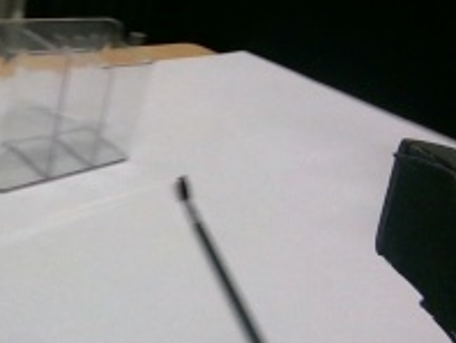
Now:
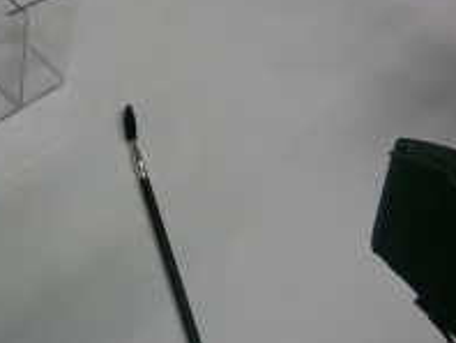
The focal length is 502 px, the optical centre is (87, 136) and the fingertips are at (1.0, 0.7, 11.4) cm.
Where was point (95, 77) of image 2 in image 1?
[153, 162]
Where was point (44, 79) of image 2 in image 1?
[113, 154]
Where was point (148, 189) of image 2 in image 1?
[203, 230]
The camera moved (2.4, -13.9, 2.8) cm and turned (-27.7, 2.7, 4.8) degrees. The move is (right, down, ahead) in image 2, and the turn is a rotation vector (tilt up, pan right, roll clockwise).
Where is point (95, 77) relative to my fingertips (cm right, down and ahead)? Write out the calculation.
In image 1: (153, 162)
Lens distortion: small
Without the rotation = (153, 162) rotated by (27.7, -2.7, -4.8) degrees = (125, -100)
Parallax in y = -100 - 77 = -177 px
Pixels from centre = -100 - 136 = -236 px
Depth = (focal length × move down - pixels from centre × move ahead) / parallax = (502 × (-13.9) - (-236) × 2.8) / (-177) = (-6977.8 - (-660.8)) / (-177) = -6317 / (-177) = 35.7 cm
Right of the camera = (x - centre x) × depth / focal length = (95 - 87) × 35.7 / 502 = 0.6 cm
Down from the camera = (y - centre y) × depth / focal length = (77 - 136) × 35.7 / 502 = -4.2 cm
From the fingertips = (right, down, depth) - fingertips = (0.6, -4.2, 35.7) - (1.0, 0.7, 11.4) = (-0.4, -4.9, 24.3) cm
Between the fingers? no
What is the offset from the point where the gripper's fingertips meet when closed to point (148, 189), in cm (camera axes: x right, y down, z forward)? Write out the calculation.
In image 1: (203, 230)
Lens distortion: small
Without the rotation = (203, 230) rotated by (27.7, -2.7, -4.8) degrees = (178, -27)
Parallax in y = -27 - 189 = -216 px
Pixels from centre = -27 - 136 = -163 px
Depth = (focal length × move down - pixels from centre × move ahead) / parallax = (502 × (-13.9) - (-163) × 2.8) / (-216) = (-6977.8 - (-456.4)) / (-216) = -6521.4 / (-216) = 30.2 cm
Right of the camera = (x - centre x) × depth / focal length = (148 - 87) × 30.2 / 502 = 3.7 cm
Down from the camera = (y - centre y) × depth / focal length = (189 - 136) × 30.2 / 502 = 3.2 cm
From the fingertips = (right, down, depth) - fingertips = (3.7, 3.2, 30.2) - (1.0, 0.7, 11.4) = (2.7, 2.5, 18.8) cm
Between the fingers? no
